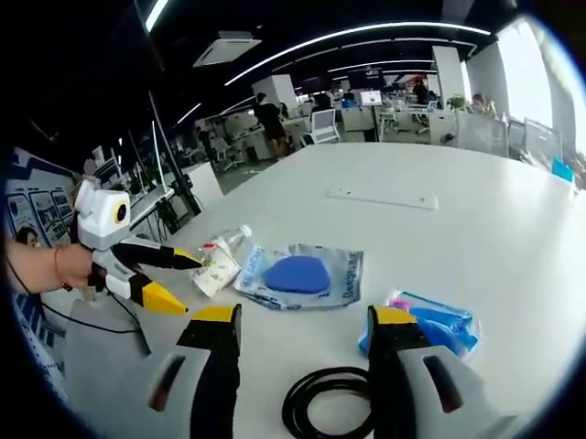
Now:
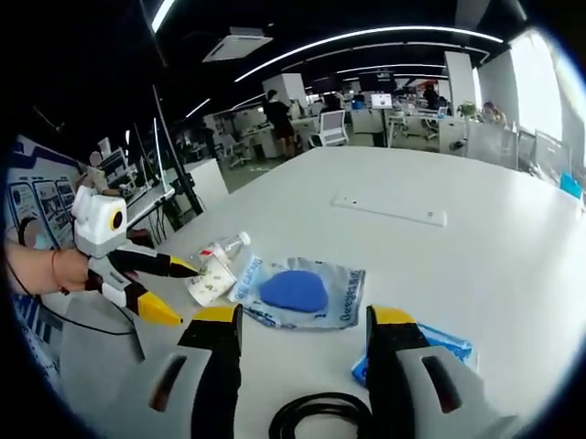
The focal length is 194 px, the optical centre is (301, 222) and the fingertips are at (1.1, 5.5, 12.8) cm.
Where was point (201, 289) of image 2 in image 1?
[207, 279]
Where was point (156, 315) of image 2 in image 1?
[161, 304]
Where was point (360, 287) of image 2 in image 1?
[359, 266]
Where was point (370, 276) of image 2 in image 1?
[368, 256]
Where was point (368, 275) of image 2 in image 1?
[366, 254]
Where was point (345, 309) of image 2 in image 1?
[347, 287]
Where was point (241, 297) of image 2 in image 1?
[246, 285]
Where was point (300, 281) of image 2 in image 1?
[302, 265]
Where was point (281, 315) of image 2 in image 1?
[286, 297]
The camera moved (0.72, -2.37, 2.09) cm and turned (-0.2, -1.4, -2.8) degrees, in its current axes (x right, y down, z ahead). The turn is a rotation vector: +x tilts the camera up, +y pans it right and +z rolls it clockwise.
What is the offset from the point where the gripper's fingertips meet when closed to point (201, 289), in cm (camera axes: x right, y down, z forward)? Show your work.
In image 1: (207, 279)
Lens distortion: too large to triangulate
Depth by eye ≈ 28.0 cm
Right of the camera ≈ -16.8 cm
Down from the camera ≈ 11.3 cm
From the fingertips = (right, down, depth) − fingertips = (-16.8, 11.3, 28.0) − (1.1, 5.5, 12.8) = (-17.9, 5.8, 15.2) cm
Between the fingers? no
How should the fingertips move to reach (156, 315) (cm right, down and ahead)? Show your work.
In image 1: (161, 304)
Lens distortion: too large to triangulate
Depth by eye ≈ 13.4 cm
Right of the camera ≈ -14.5 cm
Down from the camera ≈ 9.2 cm
From the fingertips = (right, down, depth) − fingertips = (-14.5, 9.2, 13.4) − (1.1, 5.5, 12.8) = (-15.6, 3.7, 0.6) cm
Between the fingers? no
